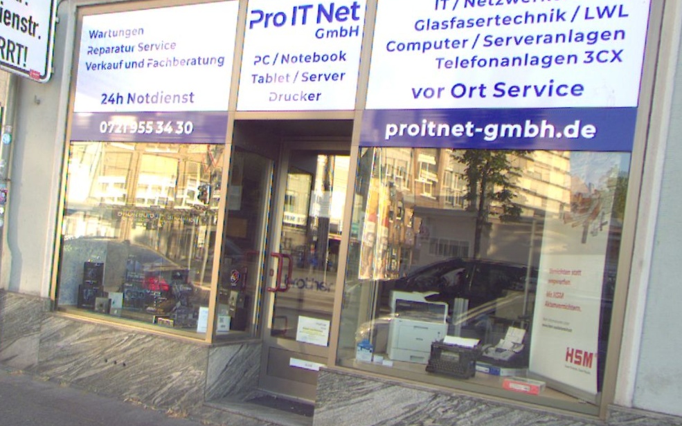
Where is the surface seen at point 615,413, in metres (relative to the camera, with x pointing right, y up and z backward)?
(1.57, -1.13, -4.10)

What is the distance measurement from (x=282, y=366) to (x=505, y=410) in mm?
2198

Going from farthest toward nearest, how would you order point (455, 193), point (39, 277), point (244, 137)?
1. point (455, 193)
2. point (39, 277)
3. point (244, 137)

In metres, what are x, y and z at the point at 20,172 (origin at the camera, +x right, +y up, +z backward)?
(-3.06, 0.39, -6.26)

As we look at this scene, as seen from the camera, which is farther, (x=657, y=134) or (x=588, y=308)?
(x=588, y=308)

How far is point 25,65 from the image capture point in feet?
12.2

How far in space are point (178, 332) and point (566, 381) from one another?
2.95 m

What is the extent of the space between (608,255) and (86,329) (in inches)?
161

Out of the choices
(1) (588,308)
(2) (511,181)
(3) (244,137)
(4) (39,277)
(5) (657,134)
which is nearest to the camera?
(5) (657,134)

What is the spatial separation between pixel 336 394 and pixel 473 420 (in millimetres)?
927

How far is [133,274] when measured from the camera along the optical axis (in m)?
6.64

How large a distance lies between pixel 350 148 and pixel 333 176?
591 centimetres

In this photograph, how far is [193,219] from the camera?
27.2ft

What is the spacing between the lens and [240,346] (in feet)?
18.4

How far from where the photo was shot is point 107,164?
657 cm

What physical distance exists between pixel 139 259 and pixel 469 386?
361 cm

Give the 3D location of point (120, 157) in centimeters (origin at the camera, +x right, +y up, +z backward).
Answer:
(-239, 59, -724)

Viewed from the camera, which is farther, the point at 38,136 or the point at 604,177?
the point at 38,136

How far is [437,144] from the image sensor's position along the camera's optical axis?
4.74m

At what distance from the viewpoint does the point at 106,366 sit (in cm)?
556

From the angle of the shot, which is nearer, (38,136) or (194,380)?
(194,380)

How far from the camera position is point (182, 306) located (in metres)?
6.26

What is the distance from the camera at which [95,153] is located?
21.1 feet
